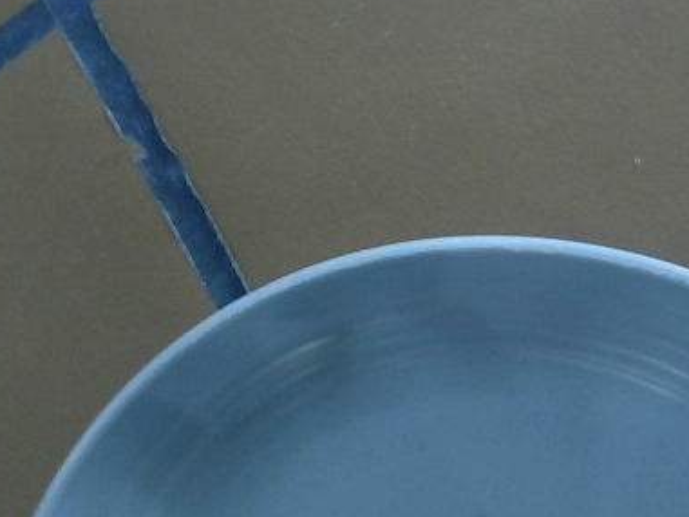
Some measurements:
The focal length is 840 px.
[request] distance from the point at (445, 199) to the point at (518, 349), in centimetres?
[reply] 3.7
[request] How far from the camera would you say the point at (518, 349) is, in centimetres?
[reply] 16.7
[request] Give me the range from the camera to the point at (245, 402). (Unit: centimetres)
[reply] 17.5
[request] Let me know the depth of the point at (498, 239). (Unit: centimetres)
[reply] 15.5
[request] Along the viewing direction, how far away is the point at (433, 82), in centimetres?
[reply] 18.4
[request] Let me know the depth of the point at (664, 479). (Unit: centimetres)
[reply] 16.0
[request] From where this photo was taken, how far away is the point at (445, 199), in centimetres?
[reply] 18.1
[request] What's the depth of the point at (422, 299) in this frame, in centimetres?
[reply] 16.4
